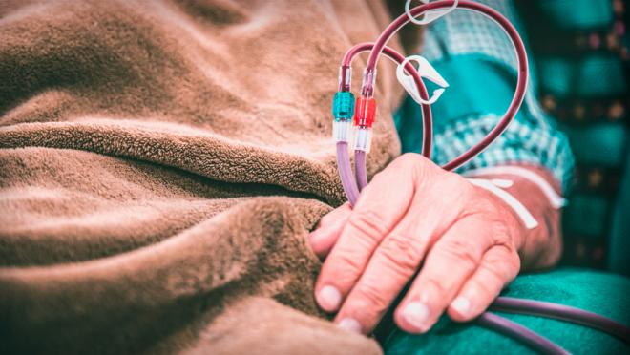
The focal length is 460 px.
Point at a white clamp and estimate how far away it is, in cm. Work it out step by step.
Pixel: (423, 73)
Edges: (400, 63), (440, 95)
Apparent size = sqrt((440 - 400)**2 + (95 - 63)**2) = 51 px
Real size ~ 2.8 cm
Distance from the camera = focal length * real size / apparent size = 460 * 2.8 / 51 = 25.3 cm
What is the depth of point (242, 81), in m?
0.315
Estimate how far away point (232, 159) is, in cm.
24.9
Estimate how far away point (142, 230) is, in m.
0.201
